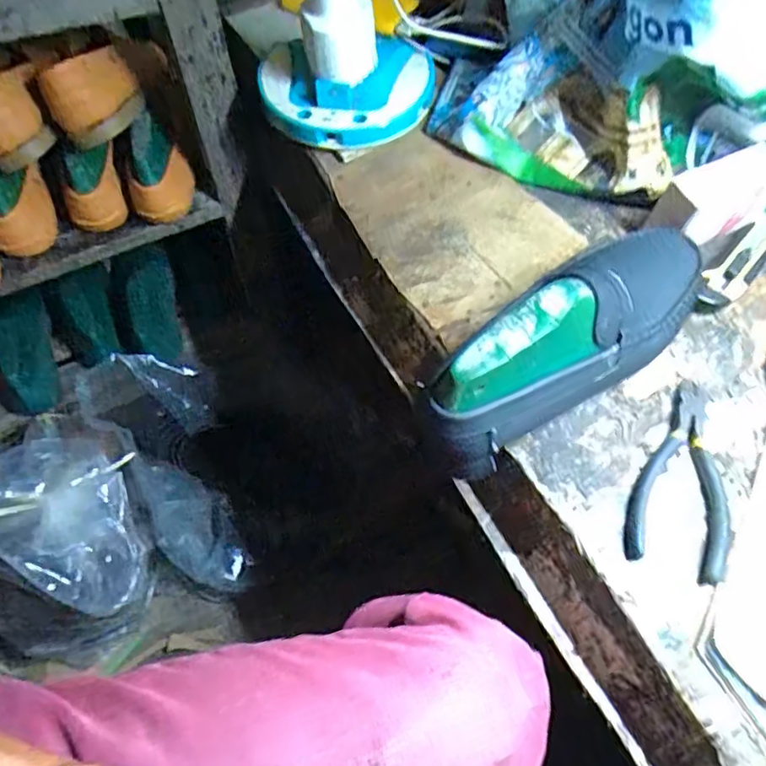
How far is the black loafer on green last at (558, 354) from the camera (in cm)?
42.0
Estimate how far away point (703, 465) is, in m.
0.404
